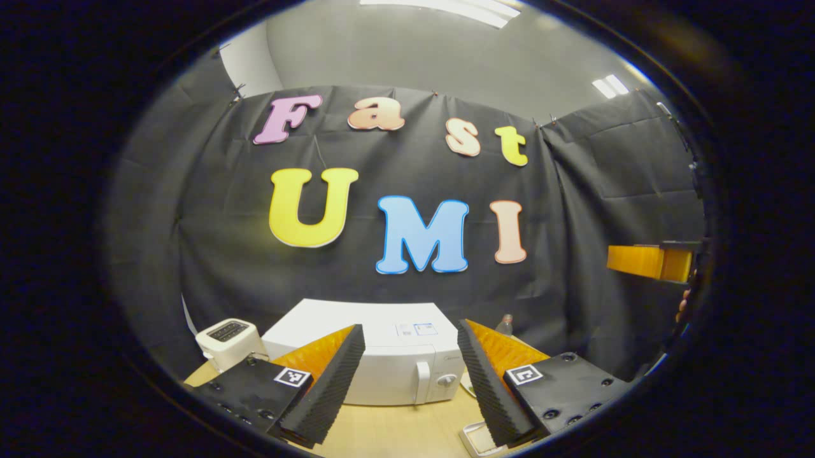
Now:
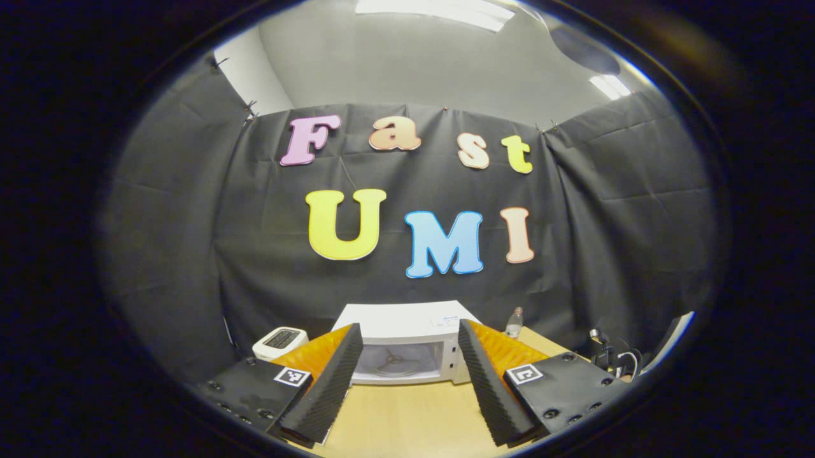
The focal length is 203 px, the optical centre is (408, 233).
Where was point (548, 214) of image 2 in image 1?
[543, 211]
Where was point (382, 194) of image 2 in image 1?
[354, 175]
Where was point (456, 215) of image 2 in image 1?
[438, 204]
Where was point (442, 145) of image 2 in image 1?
[429, 128]
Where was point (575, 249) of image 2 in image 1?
[572, 251]
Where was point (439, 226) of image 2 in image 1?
[417, 215]
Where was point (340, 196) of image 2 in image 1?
[307, 175]
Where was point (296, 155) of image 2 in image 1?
[270, 133]
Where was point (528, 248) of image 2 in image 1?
[520, 247]
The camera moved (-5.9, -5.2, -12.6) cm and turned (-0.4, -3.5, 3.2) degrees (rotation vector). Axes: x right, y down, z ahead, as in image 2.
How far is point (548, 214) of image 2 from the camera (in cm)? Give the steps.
In image 1: (543, 211)
Lens distortion: too large to triangulate
Estimated depth ≈ 95.9 cm
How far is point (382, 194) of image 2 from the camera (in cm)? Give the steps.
In image 1: (354, 175)
Lens distortion: too large to triangulate
Estimated depth ≈ 85.4 cm
